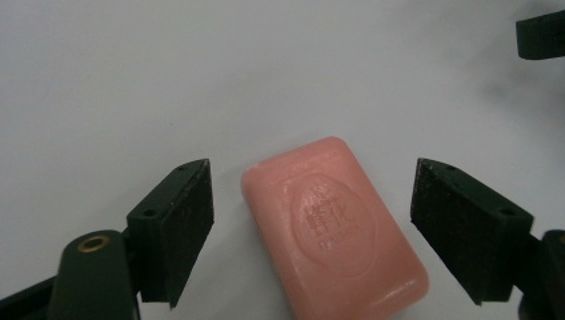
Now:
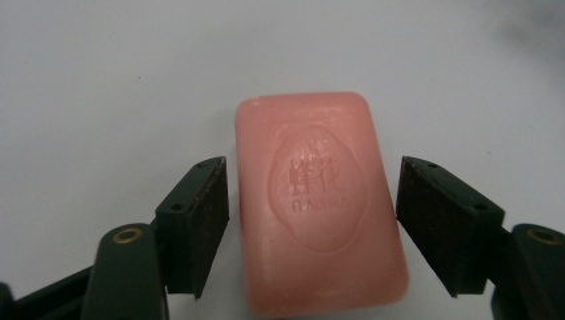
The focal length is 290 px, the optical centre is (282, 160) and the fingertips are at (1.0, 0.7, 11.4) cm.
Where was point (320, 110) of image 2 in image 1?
[311, 159]
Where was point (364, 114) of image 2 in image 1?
[346, 152]
